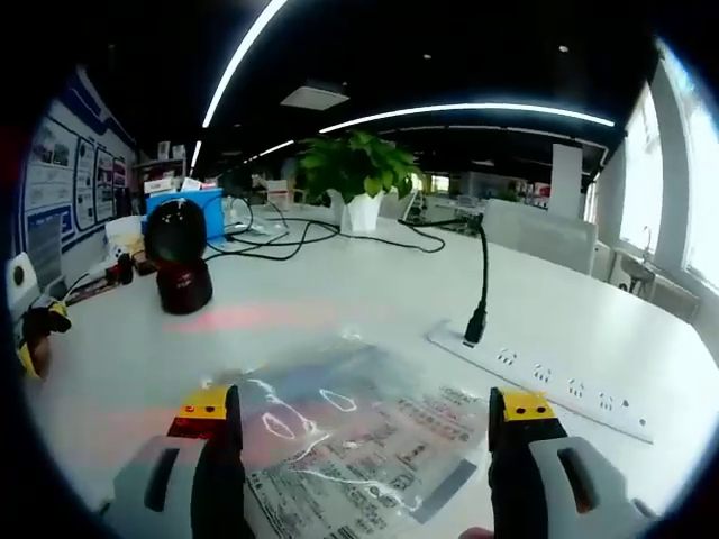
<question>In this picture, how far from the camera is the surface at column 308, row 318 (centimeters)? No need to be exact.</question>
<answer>25 cm</answer>
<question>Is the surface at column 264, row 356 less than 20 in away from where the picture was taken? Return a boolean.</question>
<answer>True</answer>
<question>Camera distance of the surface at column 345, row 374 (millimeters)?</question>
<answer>159 mm</answer>
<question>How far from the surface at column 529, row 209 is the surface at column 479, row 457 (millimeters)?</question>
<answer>853 mm</answer>
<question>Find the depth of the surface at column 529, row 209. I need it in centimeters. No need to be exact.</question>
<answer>70 cm</answer>
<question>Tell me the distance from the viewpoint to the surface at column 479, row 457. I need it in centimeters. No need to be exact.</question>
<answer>10 cm</answer>
